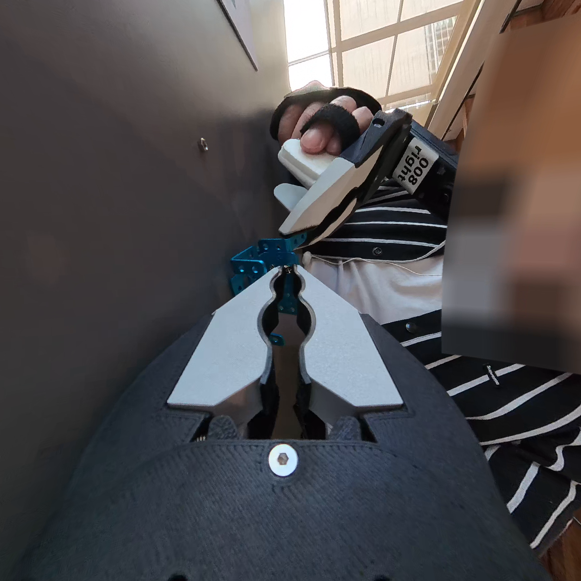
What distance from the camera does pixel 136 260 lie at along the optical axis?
82 mm

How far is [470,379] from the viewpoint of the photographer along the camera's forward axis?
0.905ft

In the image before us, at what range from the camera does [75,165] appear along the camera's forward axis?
6.5cm

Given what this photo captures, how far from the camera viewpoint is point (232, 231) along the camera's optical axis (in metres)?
0.151

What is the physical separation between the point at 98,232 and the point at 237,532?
7.9 centimetres

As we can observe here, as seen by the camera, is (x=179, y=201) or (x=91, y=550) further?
(x=179, y=201)

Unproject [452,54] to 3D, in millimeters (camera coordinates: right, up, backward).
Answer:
(2326, 3393, -3506)

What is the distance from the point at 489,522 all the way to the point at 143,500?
0.064 metres

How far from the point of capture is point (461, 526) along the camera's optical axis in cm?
4.2

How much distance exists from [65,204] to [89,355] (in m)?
0.040

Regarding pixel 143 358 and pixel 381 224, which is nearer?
pixel 143 358

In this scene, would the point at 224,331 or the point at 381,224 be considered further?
the point at 381,224

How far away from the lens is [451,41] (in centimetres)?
333.8

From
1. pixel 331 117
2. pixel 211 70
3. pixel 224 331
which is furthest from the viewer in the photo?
pixel 331 117

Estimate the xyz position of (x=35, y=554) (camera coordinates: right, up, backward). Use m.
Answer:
(-0.044, -0.045, -0.042)

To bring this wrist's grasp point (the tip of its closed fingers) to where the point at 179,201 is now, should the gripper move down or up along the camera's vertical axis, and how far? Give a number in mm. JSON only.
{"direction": "up", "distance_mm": 24}

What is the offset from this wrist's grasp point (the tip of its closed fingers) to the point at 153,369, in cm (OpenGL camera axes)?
(-4.1, -3.8, 7.9)

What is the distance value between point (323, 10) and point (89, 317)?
4.517 m

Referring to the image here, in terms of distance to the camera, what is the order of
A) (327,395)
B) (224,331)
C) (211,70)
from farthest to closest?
(211,70) > (224,331) > (327,395)

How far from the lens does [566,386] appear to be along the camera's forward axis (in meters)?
0.254

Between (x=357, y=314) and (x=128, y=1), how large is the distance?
0.462 ft

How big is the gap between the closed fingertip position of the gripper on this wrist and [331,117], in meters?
0.108

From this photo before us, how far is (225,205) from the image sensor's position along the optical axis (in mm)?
145

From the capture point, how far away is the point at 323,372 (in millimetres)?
73

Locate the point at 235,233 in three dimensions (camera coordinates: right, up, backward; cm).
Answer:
(-3.5, 3.6, -15.5)

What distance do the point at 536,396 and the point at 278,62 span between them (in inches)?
19.08

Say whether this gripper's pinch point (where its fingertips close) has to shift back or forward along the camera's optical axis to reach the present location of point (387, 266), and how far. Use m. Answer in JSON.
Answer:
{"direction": "forward", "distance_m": 0.199}
